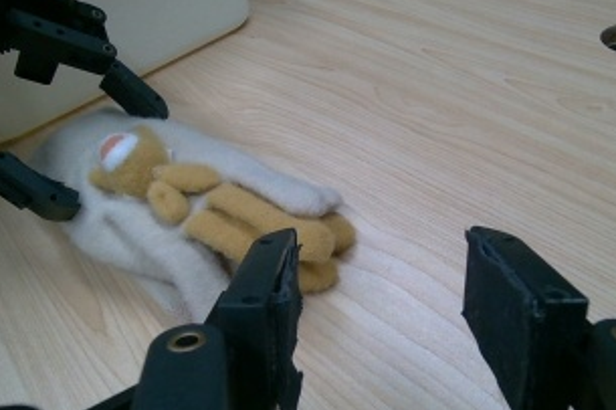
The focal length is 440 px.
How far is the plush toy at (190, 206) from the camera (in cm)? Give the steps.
Actual span ≈ 8.5 cm
Edges: (153, 292), (218, 142)
Span in the image = sqrt((218 - 153)^2 + (292 - 142)^2) = 163 px
Depth = focal length * actual span / span in the image = 440 * 8.5 / 163 = 22.9 cm
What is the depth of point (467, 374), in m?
0.181
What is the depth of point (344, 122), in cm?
30.0
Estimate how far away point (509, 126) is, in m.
0.278
